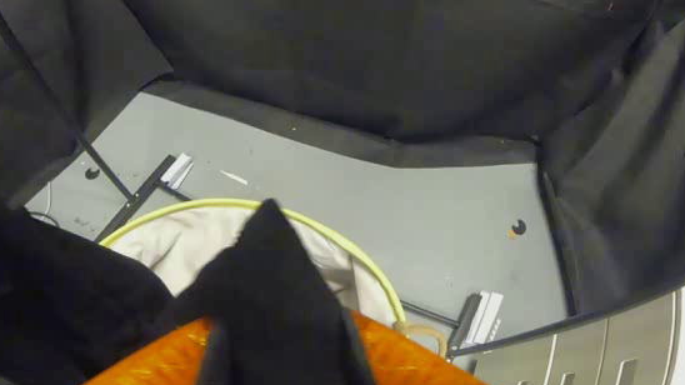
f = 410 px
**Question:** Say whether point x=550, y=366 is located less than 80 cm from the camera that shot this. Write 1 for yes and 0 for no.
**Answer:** 1

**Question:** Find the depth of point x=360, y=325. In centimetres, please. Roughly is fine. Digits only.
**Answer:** 15

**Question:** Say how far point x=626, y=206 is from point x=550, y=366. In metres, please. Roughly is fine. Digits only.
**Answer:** 0.66

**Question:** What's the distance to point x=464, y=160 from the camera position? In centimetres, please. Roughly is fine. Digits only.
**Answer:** 101

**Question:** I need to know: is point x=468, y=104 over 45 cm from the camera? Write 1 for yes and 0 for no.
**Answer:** 1

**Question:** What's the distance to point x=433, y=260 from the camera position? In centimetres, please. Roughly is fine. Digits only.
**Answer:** 85

